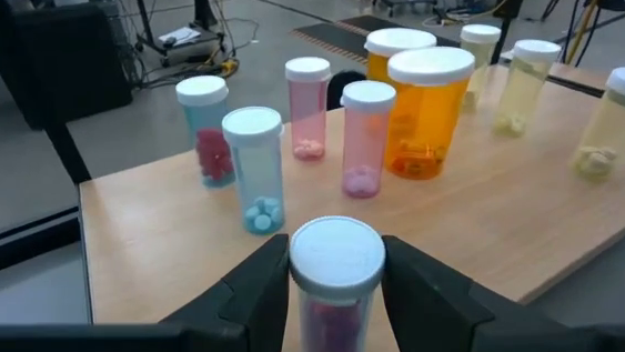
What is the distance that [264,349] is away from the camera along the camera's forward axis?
0.230ft

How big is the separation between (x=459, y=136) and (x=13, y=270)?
319 millimetres

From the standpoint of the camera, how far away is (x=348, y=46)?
277.2cm

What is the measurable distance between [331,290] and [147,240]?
0.432 ft

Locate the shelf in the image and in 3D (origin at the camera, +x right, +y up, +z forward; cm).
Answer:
(167, 245), at (-7.5, -3.6, 18.3)

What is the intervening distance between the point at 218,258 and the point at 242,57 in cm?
274.0

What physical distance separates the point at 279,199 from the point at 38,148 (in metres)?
2.102

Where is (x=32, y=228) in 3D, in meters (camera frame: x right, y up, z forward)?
(-0.188, -0.035, 0.233)

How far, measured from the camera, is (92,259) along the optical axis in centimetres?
17.6

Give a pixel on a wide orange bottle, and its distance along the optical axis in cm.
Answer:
(426, 111), 19.9 cm

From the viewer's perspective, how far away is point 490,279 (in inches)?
6.57

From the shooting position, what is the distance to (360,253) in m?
0.099

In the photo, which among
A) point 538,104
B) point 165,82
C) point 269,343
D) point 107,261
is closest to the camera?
point 269,343

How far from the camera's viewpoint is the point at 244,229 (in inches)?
7.58

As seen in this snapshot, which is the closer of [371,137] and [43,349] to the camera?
[43,349]

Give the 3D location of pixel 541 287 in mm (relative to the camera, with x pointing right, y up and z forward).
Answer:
(106, -52, 166)

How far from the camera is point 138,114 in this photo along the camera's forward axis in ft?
6.740

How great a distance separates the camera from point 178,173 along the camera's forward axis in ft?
0.763

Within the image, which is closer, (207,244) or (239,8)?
(207,244)
